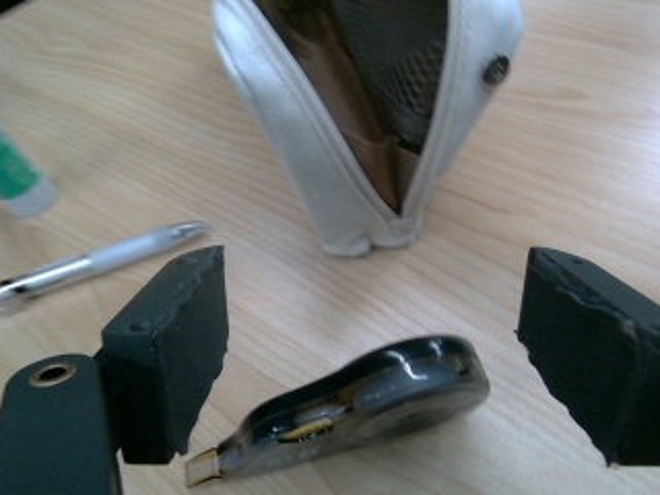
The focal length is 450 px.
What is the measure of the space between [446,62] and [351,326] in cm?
10.2

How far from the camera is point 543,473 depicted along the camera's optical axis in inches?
5.52

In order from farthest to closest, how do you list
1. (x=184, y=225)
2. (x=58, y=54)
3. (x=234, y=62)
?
(x=58, y=54)
(x=184, y=225)
(x=234, y=62)

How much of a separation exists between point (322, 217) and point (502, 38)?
0.085 meters

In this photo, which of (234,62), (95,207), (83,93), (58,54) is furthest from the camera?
(58,54)

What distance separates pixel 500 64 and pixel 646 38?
192 mm

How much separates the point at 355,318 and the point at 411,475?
6.0 centimetres

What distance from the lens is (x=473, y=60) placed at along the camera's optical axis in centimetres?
13.3

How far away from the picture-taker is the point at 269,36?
12.9 cm

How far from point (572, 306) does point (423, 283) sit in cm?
10.6

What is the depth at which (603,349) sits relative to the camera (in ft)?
0.236

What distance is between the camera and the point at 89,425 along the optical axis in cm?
5.5

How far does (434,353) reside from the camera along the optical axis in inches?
4.78

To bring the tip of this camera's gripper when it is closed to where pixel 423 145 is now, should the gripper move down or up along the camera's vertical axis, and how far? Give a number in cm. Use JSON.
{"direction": "up", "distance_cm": 4.2}

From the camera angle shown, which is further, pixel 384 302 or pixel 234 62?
pixel 384 302

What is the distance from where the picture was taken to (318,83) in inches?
10.86

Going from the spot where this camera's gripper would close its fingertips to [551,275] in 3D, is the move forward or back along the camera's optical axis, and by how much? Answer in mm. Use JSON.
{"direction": "back", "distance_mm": 26}

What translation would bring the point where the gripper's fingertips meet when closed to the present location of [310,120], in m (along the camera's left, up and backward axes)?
(0.017, 0.046, -0.026)

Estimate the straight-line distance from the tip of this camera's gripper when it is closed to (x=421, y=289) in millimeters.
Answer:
77

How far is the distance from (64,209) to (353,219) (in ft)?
0.550

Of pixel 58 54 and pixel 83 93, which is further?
pixel 58 54

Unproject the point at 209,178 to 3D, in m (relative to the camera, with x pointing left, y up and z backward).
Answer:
(0.064, 0.037, -0.240)

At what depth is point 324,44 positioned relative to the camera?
0.296 meters

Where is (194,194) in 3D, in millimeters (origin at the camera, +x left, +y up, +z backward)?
(70, 27, -235)

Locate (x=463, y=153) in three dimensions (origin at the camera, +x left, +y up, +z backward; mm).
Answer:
(-67, 47, -224)

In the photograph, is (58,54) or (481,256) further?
(58,54)

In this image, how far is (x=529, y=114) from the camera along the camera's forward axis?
0.234 meters
